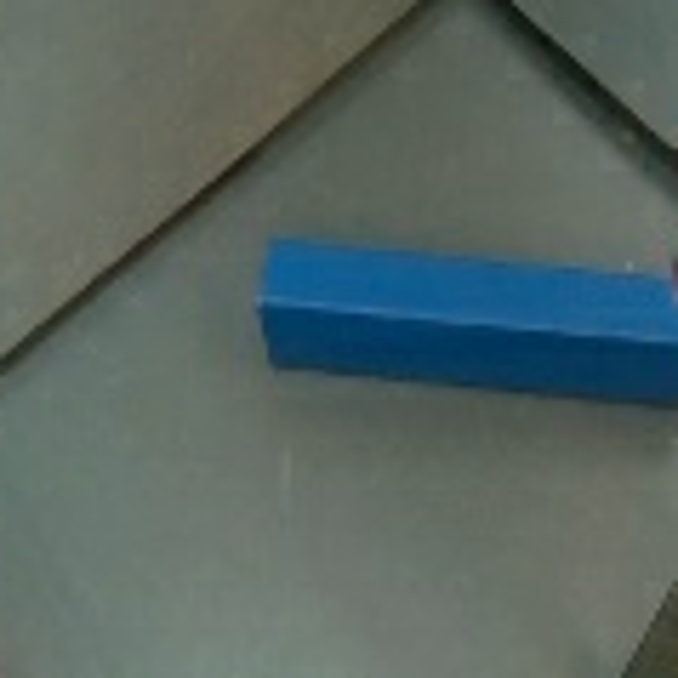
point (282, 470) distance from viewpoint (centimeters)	31
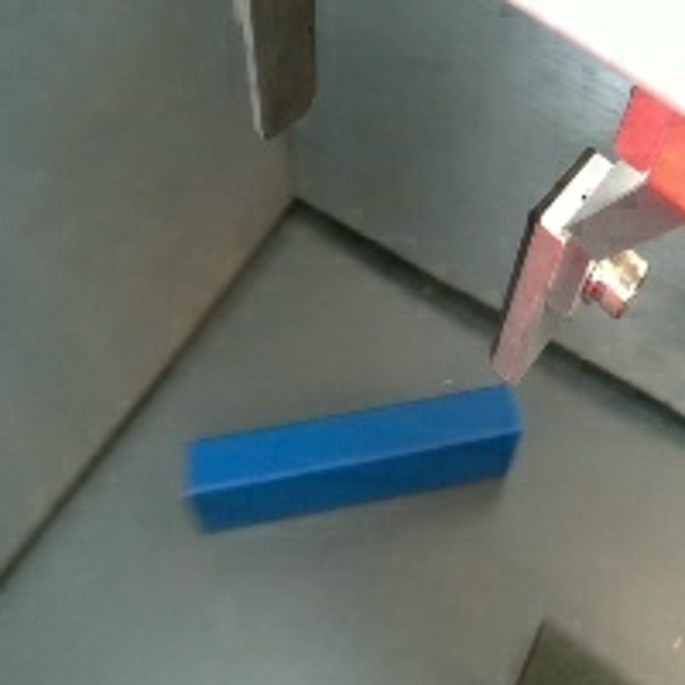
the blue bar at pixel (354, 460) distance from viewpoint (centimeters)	24
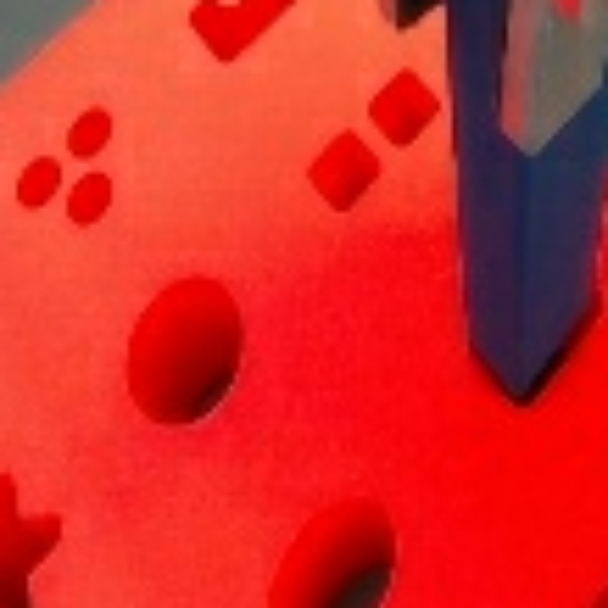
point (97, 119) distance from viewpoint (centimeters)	31
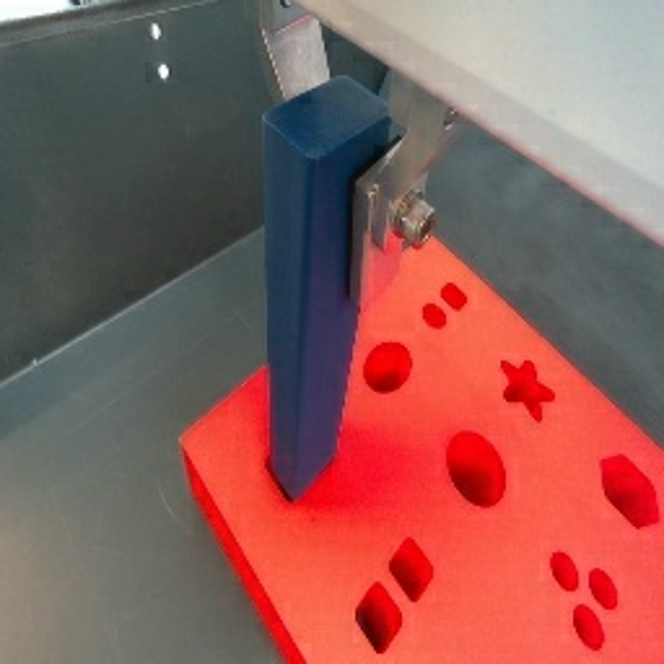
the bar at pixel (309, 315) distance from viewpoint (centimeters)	13
